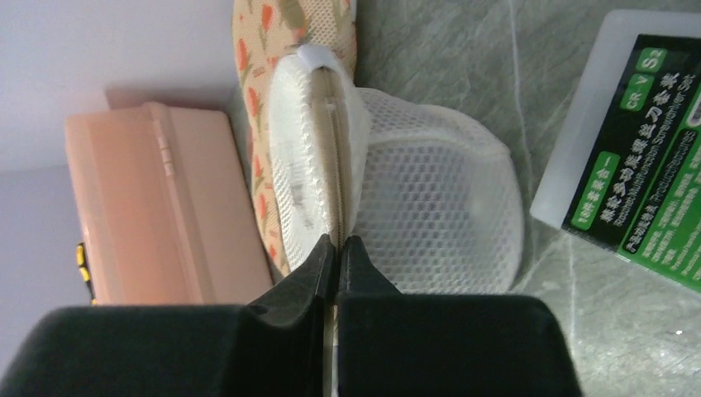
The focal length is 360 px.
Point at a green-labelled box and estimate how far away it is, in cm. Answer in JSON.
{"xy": [607, 161], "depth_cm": 13.1}
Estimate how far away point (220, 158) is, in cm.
53.7
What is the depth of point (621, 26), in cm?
12.2
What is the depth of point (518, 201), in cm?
18.9
